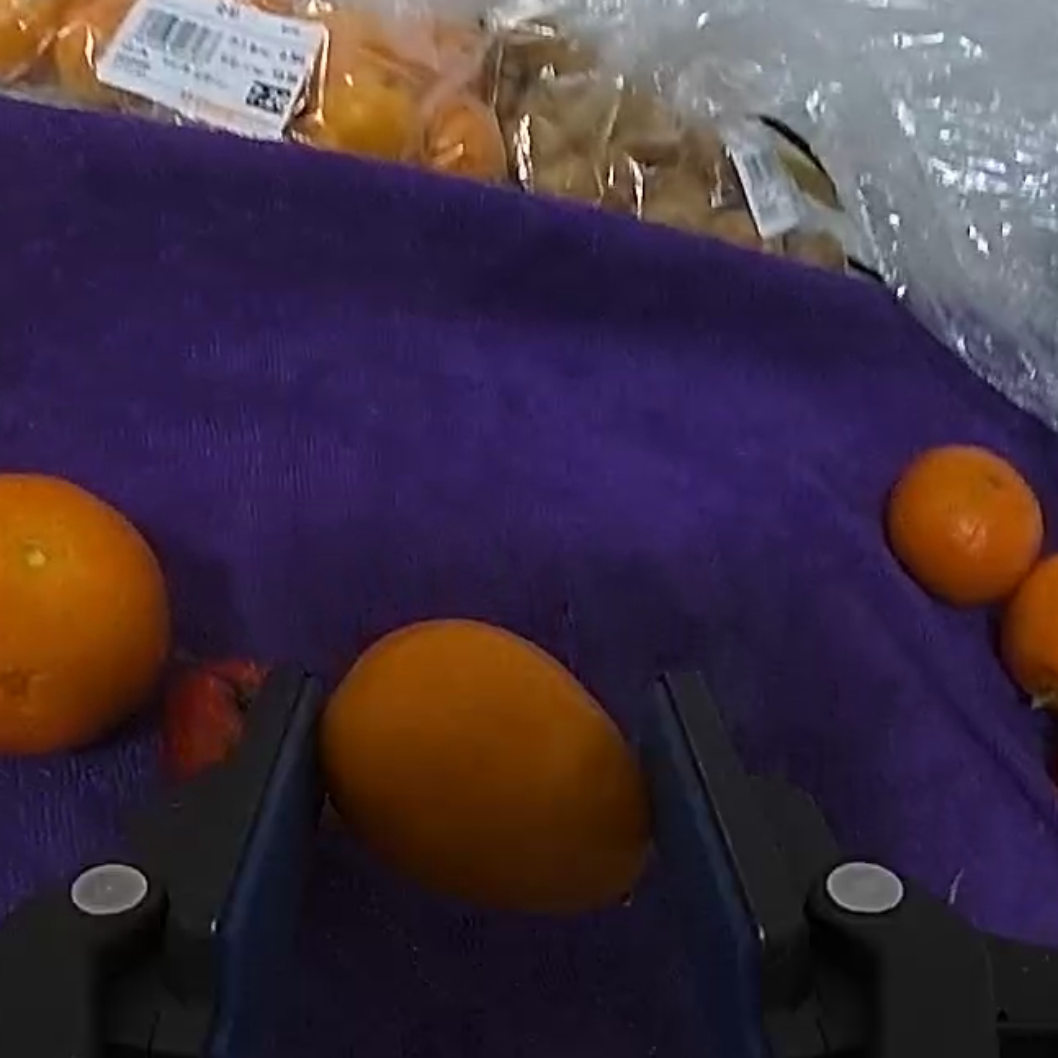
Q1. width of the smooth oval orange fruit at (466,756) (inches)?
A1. 1.2 inches

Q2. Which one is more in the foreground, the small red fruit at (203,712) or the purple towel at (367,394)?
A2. the small red fruit

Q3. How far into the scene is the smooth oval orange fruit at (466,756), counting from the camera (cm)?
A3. 10.9 centimetres

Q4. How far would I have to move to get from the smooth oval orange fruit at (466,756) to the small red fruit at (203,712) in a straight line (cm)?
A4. 4.0 centimetres

